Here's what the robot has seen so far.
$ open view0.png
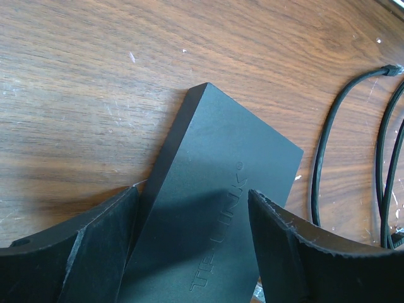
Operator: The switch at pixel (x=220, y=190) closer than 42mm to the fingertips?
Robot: Yes
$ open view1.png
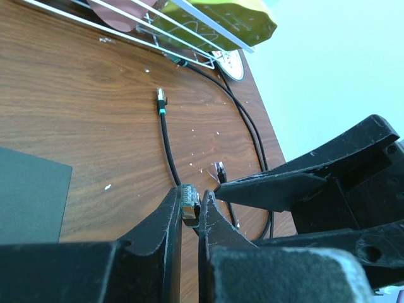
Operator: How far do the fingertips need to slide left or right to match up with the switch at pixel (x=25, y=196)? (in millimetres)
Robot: Left by 122mm
